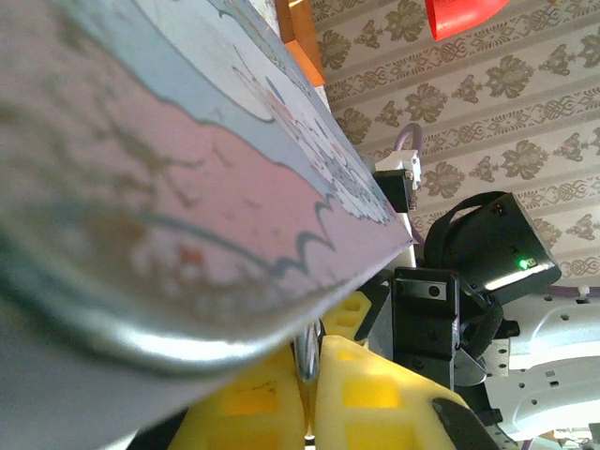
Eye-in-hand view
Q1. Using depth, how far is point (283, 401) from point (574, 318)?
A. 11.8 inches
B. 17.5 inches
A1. A

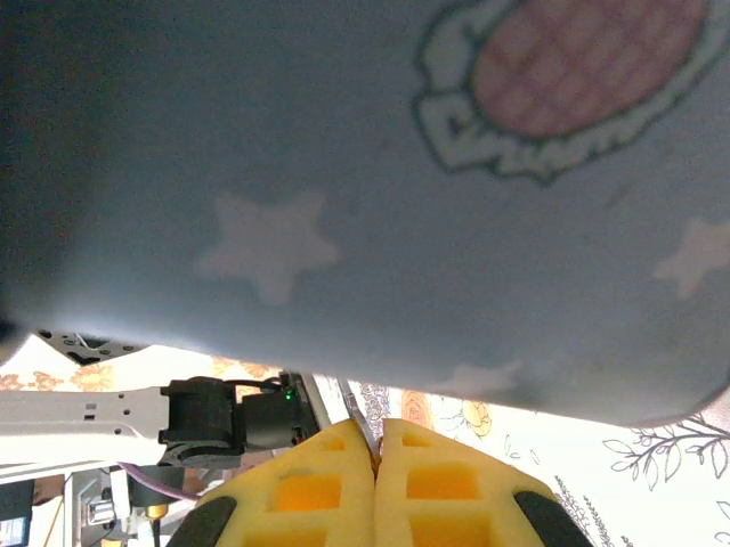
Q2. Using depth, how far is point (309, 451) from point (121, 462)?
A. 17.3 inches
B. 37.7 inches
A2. A

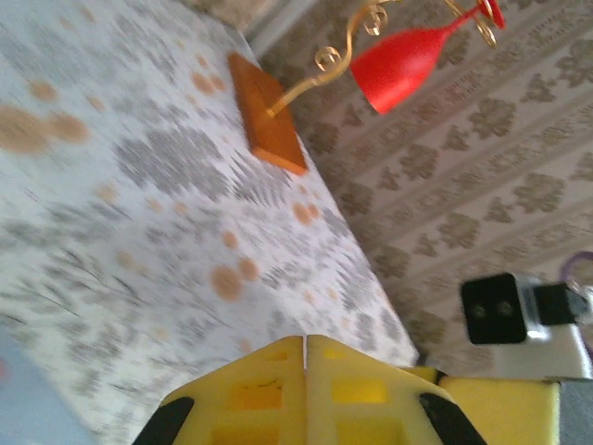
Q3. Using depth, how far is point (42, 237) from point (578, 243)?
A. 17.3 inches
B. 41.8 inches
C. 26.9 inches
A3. C

